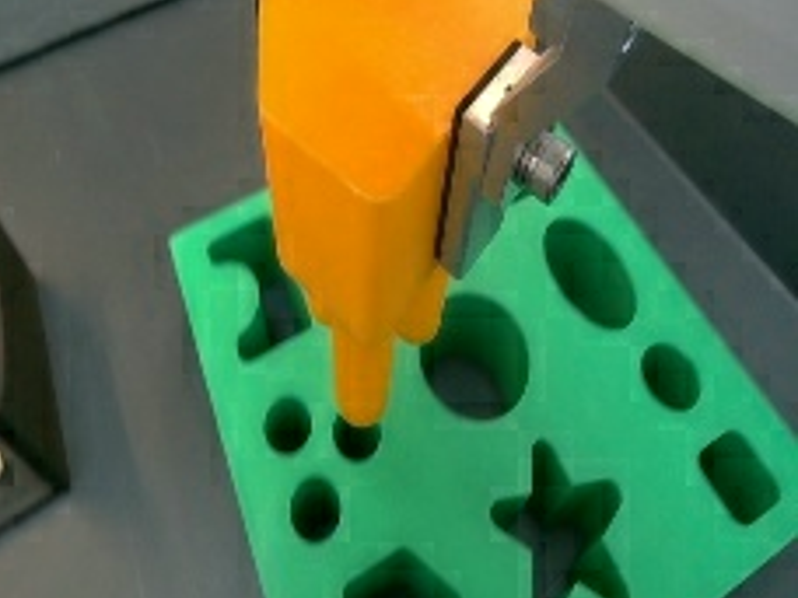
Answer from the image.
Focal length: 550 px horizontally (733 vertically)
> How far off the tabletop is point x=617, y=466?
~5.0 centimeters
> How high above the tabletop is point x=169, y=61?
~0.0 centimeters
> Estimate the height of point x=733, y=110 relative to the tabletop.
~4.4 centimeters
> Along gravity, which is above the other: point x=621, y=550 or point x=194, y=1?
Point x=621, y=550
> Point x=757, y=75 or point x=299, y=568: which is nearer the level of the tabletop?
Point x=299, y=568
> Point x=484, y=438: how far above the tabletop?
~5.0 centimeters
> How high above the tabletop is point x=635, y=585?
~5.1 centimeters
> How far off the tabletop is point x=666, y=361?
~4.1 centimeters
